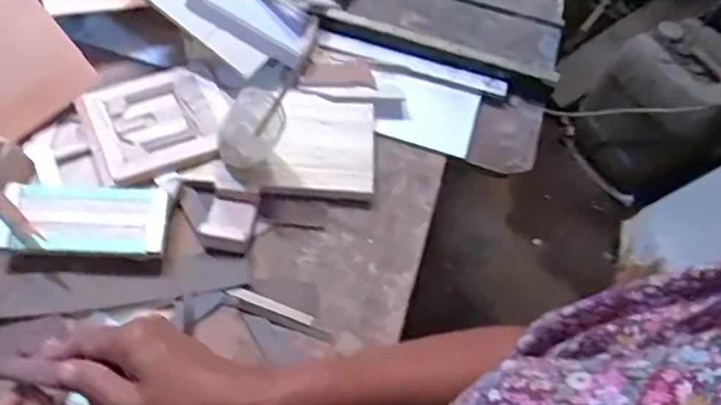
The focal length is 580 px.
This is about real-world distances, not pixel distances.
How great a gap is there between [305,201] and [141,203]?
0.186 metres

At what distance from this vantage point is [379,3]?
88.1 centimetres

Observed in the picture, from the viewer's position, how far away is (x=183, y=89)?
0.718 m

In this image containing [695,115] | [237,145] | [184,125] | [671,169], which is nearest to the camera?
[237,145]

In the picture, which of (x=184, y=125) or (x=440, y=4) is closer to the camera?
(x=184, y=125)

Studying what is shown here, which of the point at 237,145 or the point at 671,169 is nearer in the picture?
the point at 237,145

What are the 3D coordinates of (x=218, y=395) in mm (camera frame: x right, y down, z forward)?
(-77, 105, 309)

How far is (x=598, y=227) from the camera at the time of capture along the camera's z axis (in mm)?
1573

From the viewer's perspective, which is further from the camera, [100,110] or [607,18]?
[607,18]

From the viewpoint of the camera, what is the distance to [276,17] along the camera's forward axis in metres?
0.771

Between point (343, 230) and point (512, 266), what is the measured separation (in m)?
0.970

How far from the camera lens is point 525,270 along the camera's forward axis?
1.552 m

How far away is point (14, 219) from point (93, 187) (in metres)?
0.096

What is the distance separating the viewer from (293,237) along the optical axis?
66.4 centimetres

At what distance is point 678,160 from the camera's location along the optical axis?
170.9cm

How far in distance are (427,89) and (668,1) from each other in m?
1.244

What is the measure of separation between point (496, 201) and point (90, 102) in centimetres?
112.8

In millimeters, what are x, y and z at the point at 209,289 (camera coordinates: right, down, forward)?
(-164, 94, 613)

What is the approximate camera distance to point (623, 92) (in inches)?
63.18

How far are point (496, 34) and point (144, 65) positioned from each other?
0.498 meters

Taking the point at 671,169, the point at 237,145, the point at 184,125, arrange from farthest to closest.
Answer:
1. the point at 671,169
2. the point at 184,125
3. the point at 237,145

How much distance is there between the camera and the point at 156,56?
76.7 centimetres

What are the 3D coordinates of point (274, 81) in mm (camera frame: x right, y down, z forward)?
(-119, -165, 789)
